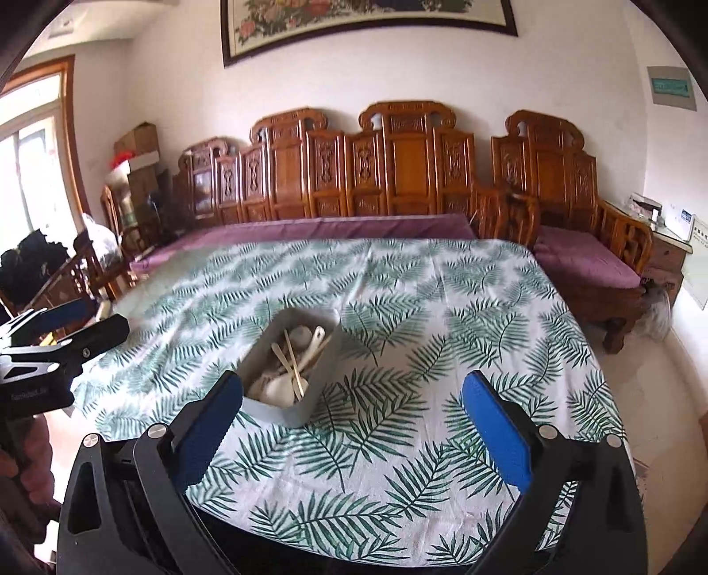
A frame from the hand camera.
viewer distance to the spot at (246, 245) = 956 millimeters
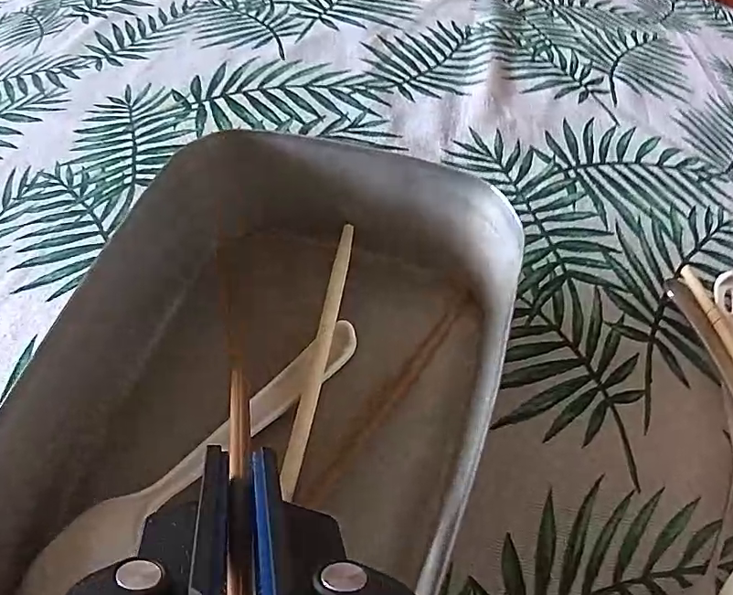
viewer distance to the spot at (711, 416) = 195 millimeters
